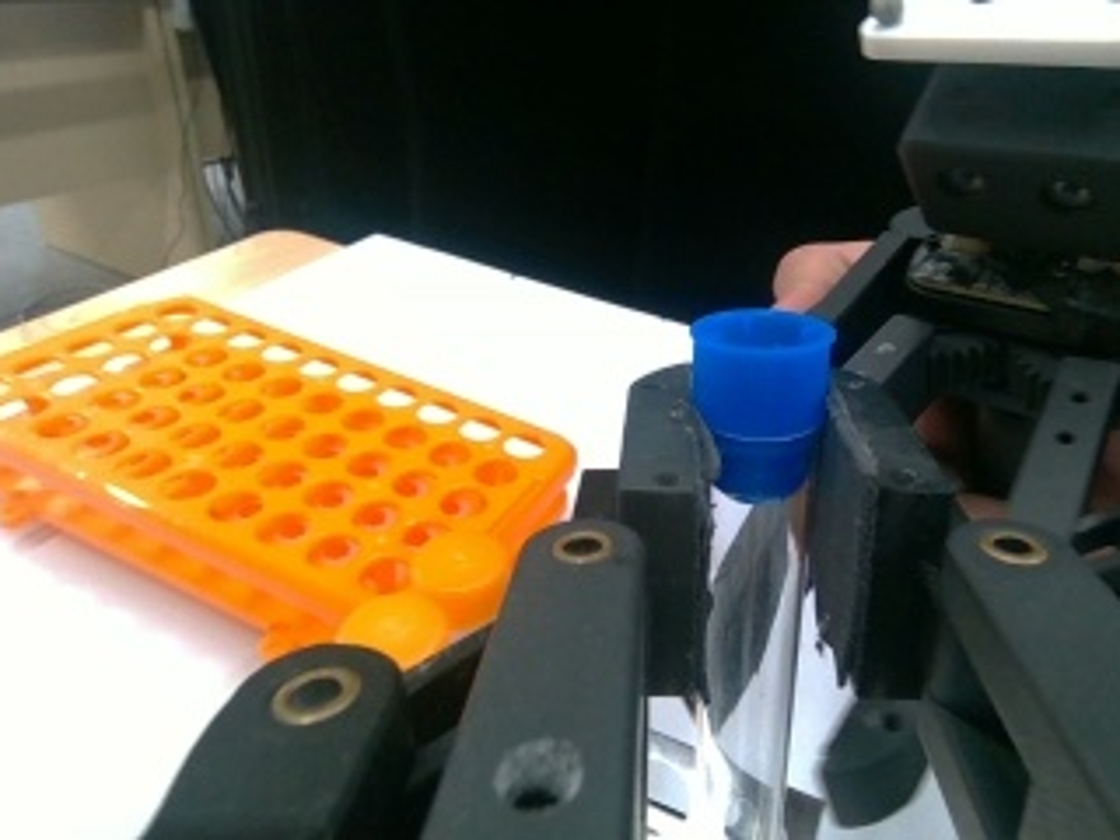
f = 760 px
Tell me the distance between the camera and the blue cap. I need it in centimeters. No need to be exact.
10cm
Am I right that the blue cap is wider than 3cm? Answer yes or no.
no
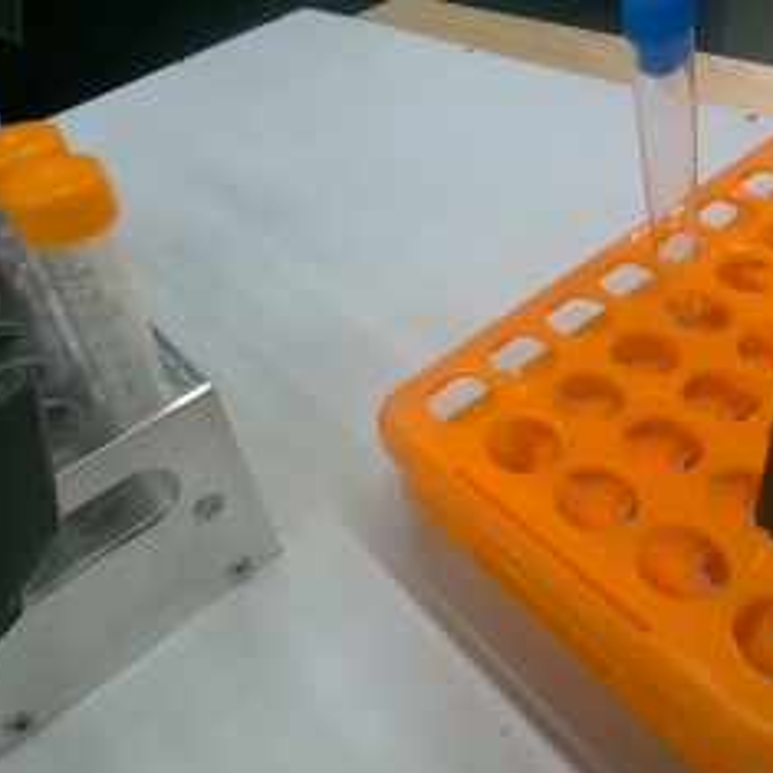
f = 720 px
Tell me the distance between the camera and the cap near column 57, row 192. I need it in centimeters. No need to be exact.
14cm
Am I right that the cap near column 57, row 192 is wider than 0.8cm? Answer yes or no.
yes
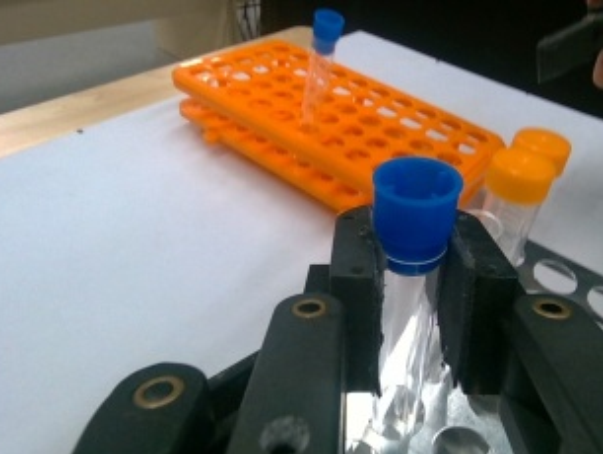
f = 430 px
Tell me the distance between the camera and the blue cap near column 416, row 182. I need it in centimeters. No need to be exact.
9cm
